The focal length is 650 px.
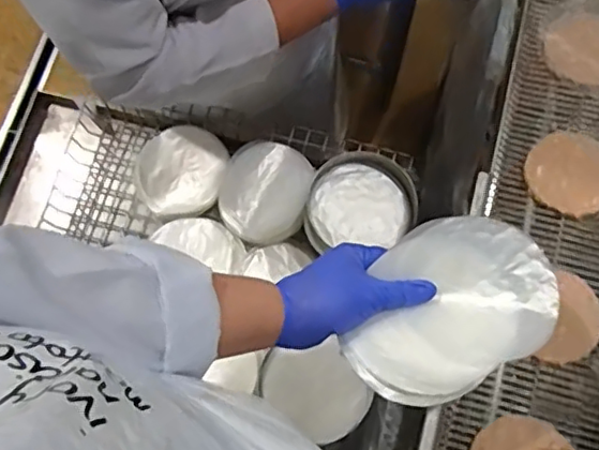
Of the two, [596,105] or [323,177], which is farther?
[323,177]

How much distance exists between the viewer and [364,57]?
1.670m

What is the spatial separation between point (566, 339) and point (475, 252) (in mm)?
135

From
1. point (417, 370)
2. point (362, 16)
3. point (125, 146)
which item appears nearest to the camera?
point (417, 370)

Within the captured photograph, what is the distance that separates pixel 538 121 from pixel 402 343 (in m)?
0.290

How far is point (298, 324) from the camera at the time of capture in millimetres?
488

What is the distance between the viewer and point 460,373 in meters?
0.494

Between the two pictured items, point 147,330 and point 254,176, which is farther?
point 254,176

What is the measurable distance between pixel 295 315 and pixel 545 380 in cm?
24.3

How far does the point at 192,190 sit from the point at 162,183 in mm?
48

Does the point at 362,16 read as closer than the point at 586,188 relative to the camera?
No

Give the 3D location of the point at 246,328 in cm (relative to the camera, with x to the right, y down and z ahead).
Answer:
(-3.8, 7.4, 46.8)

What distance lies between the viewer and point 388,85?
67.86 inches

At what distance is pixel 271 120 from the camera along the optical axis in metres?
1.012

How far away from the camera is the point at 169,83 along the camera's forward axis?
682mm

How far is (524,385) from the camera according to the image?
0.570 m

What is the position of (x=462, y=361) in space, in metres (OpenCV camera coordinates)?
(0.124, 0.104, 0.498)

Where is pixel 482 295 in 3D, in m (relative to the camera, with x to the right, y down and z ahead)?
(0.147, 0.056, 0.525)

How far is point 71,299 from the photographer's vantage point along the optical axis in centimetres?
39.4

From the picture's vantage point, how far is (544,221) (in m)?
0.617

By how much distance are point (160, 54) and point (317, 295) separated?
1.046 ft

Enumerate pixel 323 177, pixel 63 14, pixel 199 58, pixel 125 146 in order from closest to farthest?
pixel 63 14
pixel 199 58
pixel 323 177
pixel 125 146

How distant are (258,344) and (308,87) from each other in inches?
23.51
